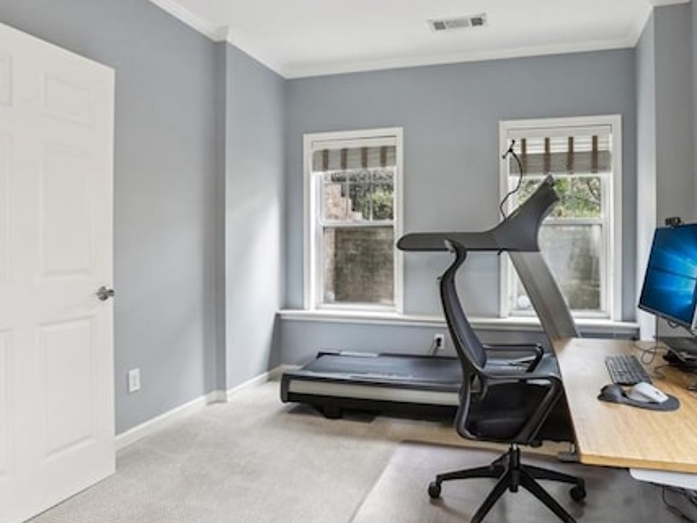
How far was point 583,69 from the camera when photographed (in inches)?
140

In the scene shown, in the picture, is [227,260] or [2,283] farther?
[227,260]

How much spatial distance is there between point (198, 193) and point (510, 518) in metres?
2.81

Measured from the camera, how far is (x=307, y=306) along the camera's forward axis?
4432 mm

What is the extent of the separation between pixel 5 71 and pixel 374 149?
2674mm

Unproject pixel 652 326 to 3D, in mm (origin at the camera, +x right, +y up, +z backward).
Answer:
(2016, -427, -2997)

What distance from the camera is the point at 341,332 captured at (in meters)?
4.22

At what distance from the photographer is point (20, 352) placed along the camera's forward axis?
2213mm

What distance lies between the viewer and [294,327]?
14.3 feet

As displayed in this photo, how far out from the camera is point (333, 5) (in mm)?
3147

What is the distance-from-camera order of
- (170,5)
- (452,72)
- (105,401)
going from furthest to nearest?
(452,72), (170,5), (105,401)

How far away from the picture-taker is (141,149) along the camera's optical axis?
3021 mm

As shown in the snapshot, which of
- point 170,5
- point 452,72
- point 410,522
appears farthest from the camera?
point 452,72

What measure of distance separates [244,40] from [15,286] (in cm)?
246

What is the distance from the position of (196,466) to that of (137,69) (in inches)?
91.7

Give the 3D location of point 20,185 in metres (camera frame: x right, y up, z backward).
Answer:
(-1.41, 0.33, -2.20)

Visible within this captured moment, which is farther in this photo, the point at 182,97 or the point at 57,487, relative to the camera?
the point at 182,97

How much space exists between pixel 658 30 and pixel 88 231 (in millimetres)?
3514

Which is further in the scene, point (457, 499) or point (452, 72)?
point (452, 72)

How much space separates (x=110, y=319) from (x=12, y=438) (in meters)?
0.66

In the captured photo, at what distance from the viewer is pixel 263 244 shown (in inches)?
163

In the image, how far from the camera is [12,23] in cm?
231

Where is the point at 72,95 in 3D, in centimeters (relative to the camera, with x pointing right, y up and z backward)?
(-131, 80, -241)
